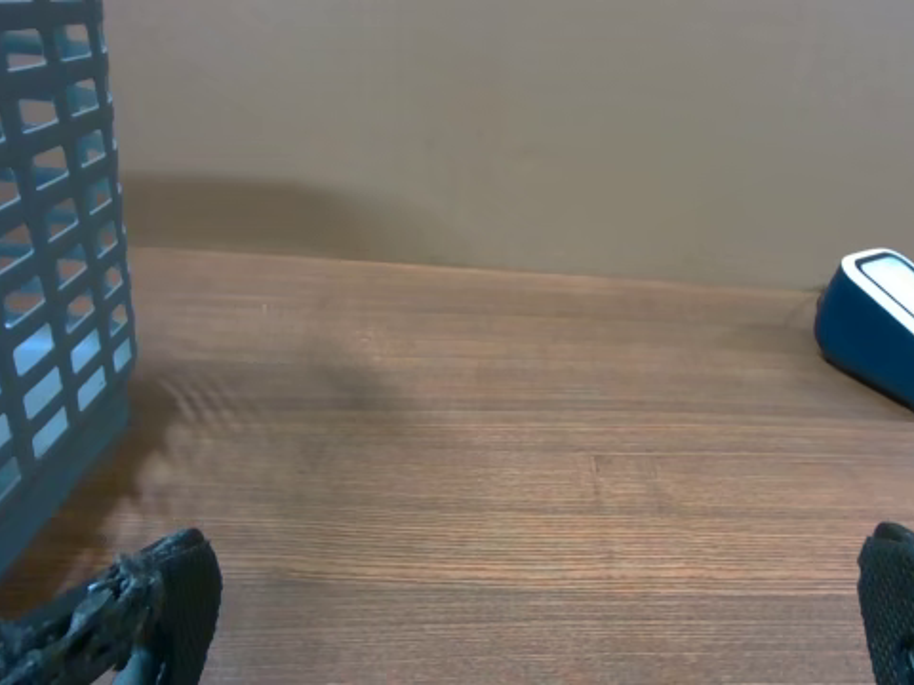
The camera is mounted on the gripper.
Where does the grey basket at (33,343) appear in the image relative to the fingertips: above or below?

above

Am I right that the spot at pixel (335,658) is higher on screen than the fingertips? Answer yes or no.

no

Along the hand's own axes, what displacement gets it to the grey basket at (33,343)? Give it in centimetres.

22.1 centimetres to the left, then 4.5 centimetres down, then 16.9 centimetres forward

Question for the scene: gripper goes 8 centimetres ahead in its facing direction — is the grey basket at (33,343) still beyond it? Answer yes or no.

yes

